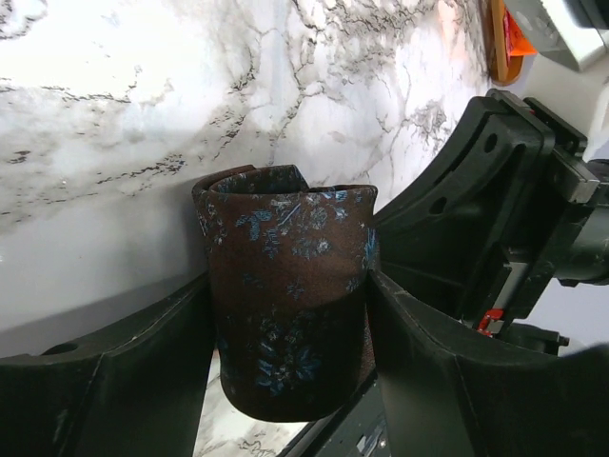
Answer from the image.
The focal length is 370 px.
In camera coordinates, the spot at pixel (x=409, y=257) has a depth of 186 mm.
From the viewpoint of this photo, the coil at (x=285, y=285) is 111 mm away.
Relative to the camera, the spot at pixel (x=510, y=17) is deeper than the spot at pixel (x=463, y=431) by 411 mm.
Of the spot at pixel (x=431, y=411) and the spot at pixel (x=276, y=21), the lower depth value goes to the spot at pixel (x=431, y=411).
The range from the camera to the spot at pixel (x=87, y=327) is 112 mm.
